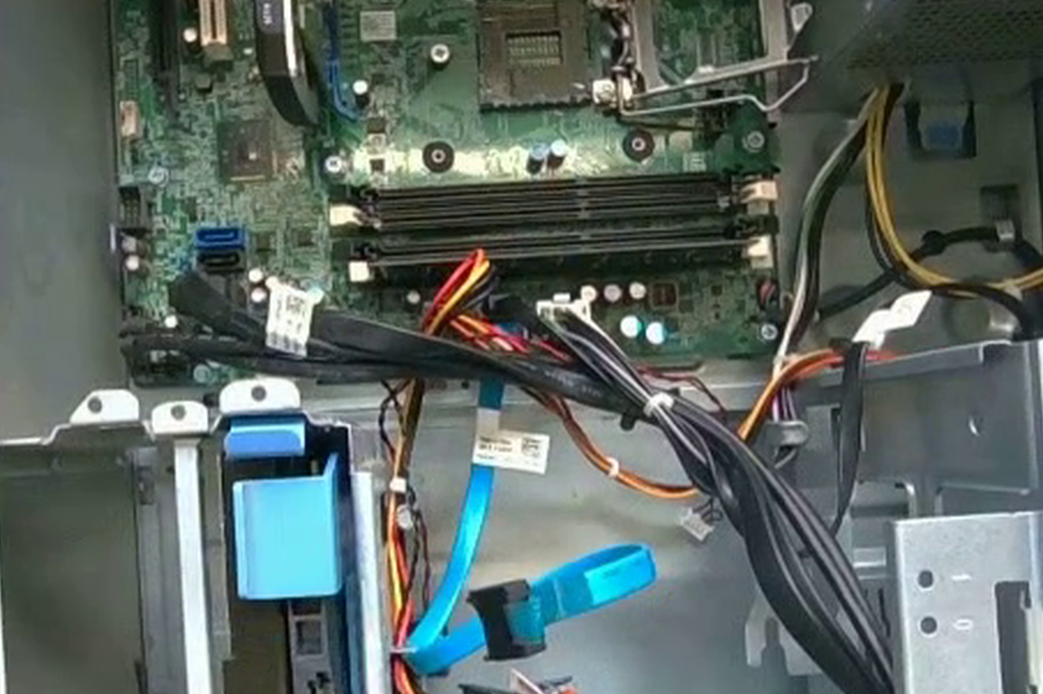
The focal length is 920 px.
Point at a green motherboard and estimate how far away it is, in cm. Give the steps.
Location: (469, 17)
Edge pixels: (118, 112), (764, 112)
Span in pixels = 764 - 118 = 646 px
Physical span ≈ 24.2 cm
Distance from the camera = focal length * physical span / span in pixels = 920 * 24.2 / 646 = 34.5 cm
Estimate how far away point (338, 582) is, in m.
0.205
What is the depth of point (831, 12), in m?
0.303
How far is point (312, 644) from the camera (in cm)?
20.9
